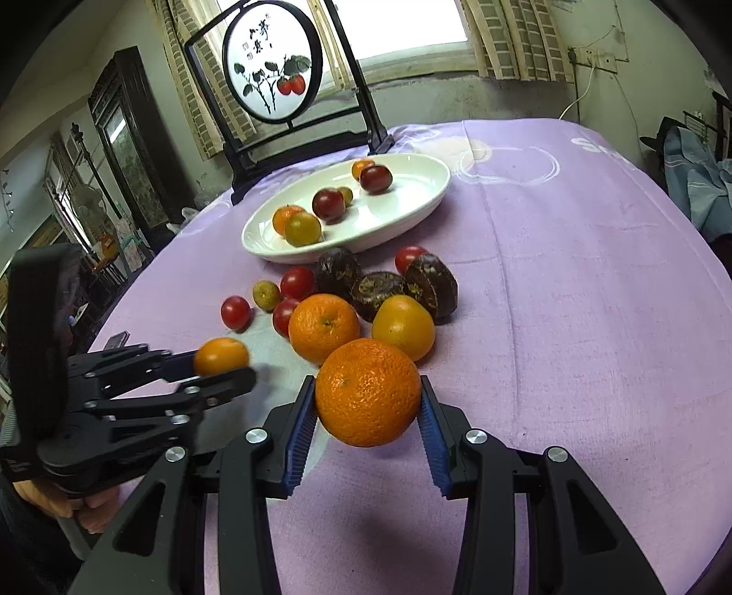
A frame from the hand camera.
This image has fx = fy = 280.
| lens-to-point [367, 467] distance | 132mm |
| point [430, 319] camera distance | 159mm |
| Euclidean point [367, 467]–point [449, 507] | 48mm |
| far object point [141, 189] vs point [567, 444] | point [141, 189] |
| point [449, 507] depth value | 105mm |
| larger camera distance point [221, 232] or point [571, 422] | point [221, 232] |
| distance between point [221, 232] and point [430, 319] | 432mm |
